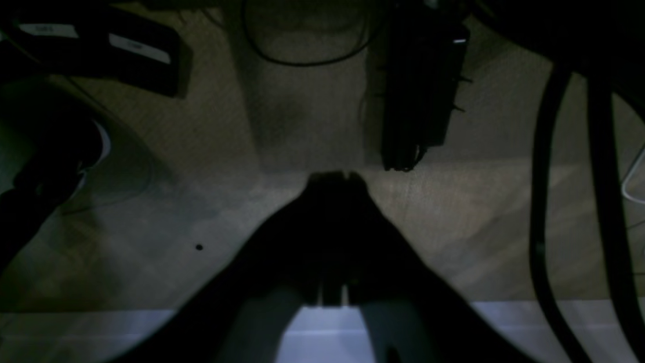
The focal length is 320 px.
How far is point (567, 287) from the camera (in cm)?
111.6
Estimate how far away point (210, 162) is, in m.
0.708
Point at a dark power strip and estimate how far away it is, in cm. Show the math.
Location: (420, 86)
Edge pixels: (386, 81), (455, 91)
Size in the image = sqrt((455 - 386)**2 + (91 - 81)**2) = 70 px
Actual size ~ 11.6 cm
Distance = focal length * actual size / size in the image = 320 * 11.6 / 70 = 53.0 cm
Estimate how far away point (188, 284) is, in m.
1.080
